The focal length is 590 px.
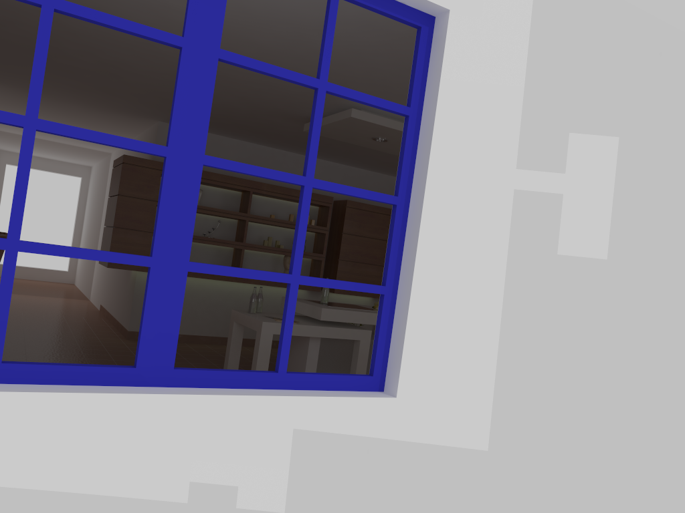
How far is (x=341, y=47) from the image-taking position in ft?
12.1

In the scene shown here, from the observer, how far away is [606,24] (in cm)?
258

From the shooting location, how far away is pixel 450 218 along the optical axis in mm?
2225

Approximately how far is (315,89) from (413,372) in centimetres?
107

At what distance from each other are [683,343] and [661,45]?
4.79 ft

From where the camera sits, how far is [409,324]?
2158 mm

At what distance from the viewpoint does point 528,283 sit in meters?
2.44

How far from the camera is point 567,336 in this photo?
2.57 metres

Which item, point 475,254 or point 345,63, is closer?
point 475,254

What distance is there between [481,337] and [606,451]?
0.98 meters

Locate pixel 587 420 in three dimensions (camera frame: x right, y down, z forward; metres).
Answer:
(1.10, 0.74, 2.66)

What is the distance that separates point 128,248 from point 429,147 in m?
4.86

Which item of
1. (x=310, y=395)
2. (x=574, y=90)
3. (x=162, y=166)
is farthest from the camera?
(x=162, y=166)

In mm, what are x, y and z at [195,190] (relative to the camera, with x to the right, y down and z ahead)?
(-455, -206, 1839)

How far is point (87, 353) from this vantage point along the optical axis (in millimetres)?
5619

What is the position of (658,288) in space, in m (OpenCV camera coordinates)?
(1.53, 0.15, 2.86)

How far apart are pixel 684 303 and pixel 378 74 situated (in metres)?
2.36

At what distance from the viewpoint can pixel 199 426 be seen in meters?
1.80

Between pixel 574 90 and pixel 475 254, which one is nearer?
pixel 475 254

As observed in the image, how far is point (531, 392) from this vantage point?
2482mm

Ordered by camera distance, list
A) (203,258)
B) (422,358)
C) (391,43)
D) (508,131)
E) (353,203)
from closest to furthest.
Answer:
(422,358) < (508,131) < (391,43) < (203,258) < (353,203)

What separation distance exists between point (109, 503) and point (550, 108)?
215cm

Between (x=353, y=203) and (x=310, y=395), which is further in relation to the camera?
(x=353, y=203)
